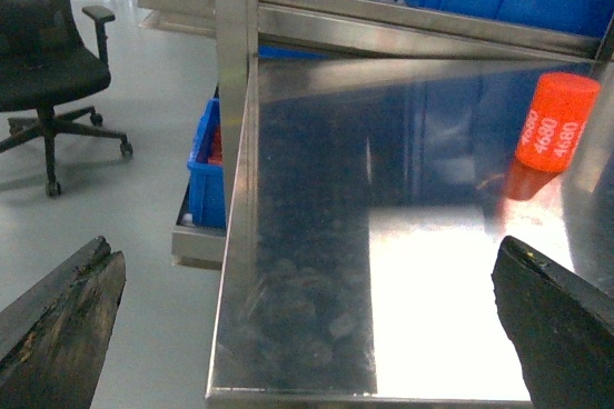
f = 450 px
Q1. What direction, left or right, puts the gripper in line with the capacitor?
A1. Right

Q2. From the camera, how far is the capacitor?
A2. 40.3 cm

